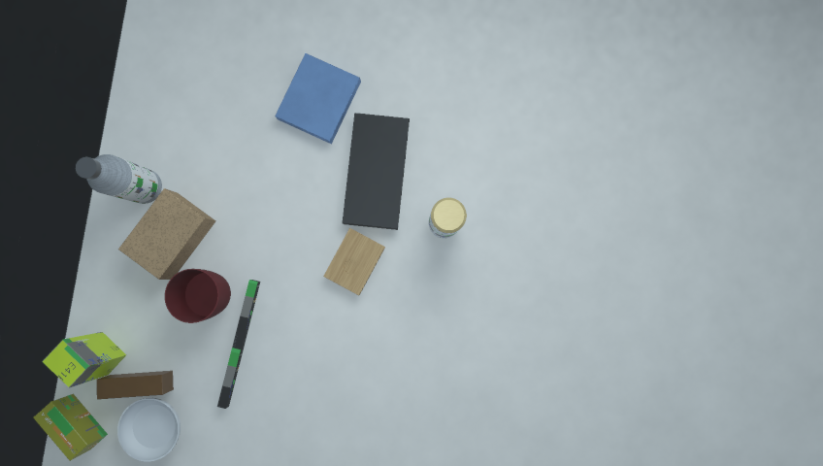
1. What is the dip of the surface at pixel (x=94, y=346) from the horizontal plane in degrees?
90
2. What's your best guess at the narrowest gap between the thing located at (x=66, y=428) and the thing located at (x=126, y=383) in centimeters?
4.5
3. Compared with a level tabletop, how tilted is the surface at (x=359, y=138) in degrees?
0
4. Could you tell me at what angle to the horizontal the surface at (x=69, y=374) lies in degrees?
0
